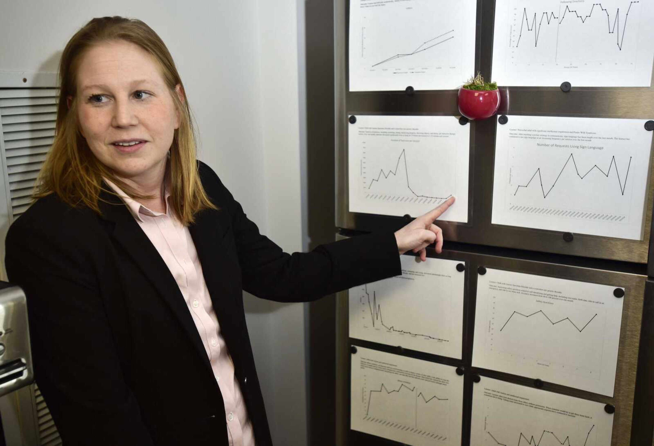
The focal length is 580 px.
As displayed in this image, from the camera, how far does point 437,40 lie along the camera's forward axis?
1.28 m

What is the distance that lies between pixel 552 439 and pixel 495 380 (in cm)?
18

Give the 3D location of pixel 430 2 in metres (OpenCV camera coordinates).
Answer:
(0.23, -0.49, 1.28)

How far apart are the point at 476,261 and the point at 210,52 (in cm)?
93

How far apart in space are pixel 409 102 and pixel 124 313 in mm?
774

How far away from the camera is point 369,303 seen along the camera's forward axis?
1.50 meters

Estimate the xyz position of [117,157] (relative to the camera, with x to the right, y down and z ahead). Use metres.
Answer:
(-0.40, -0.12, 1.09)

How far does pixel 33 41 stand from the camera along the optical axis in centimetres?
120

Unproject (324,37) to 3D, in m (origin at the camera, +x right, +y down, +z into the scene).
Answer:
(-0.01, -0.55, 1.73)

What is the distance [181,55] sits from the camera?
1538mm

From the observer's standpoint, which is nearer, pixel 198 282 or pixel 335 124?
pixel 198 282

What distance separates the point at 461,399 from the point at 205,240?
2.40 feet

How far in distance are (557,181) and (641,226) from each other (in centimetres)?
18

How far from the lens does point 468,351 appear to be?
4.56ft

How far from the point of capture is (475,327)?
4.50 ft

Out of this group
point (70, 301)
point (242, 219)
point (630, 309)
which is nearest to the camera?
point (70, 301)

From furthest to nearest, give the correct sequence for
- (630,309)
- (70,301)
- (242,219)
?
(242,219) → (630,309) → (70,301)

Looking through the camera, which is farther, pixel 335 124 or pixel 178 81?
pixel 335 124

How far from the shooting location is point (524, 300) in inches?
51.4

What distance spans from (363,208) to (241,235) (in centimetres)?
31

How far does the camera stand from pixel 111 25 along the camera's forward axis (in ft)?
3.59

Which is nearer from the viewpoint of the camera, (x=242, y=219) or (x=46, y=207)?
(x=46, y=207)

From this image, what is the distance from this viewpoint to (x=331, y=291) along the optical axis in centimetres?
145
